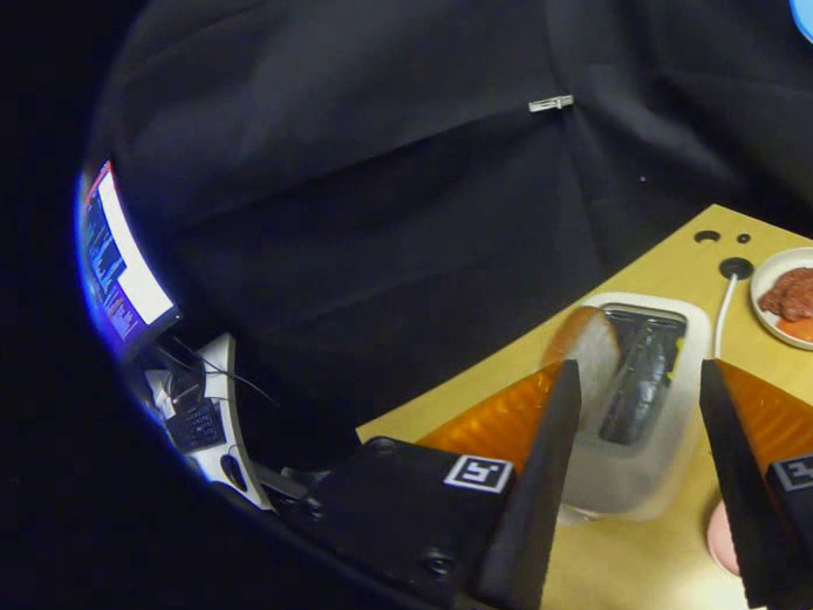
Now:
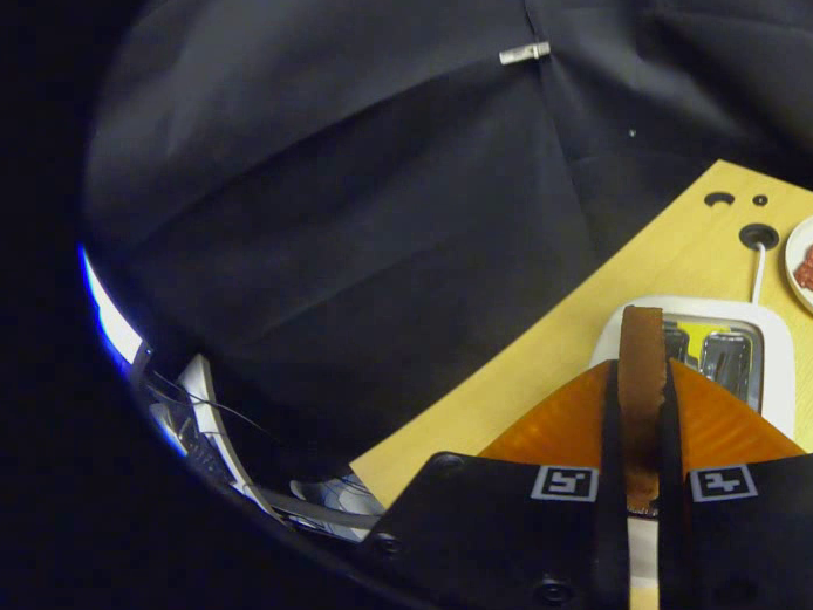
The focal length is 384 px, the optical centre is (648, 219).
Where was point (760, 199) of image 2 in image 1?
[743, 237]
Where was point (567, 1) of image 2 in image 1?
[586, 57]
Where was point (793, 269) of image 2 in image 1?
[759, 295]
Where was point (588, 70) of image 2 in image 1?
[605, 121]
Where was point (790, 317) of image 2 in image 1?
[749, 336]
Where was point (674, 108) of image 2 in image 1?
[677, 156]
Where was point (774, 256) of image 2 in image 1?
[745, 285]
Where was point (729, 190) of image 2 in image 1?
[717, 229]
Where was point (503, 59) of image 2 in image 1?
[532, 108]
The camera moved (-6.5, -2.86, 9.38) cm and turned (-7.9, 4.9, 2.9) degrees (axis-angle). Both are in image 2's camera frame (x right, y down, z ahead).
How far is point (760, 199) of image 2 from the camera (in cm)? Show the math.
Same point in image 1: (743, 237)
Lens distortion: small
Corrected for the turn = (743, 237) rotated by (7.9, -4.9, -2.9) degrees = (708, 180)
Disparity in x = 708 - 760 = -52 px
Pixels from centre = 708 - 648 = 60 px
Depth = (focal length * move right - pixels from centre * move ahead) / disparity = (384 * (-6.5) - 60 * 9.38) / (-52) = (-2496 - 562.8) / (-52) = -3058.8 / (-52) = 58.8 cm
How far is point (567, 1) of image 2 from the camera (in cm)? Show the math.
Same point in image 1: (586, 57)
Lens distortion: too large to triangulate
Depth by eye ~ 59.3 cm
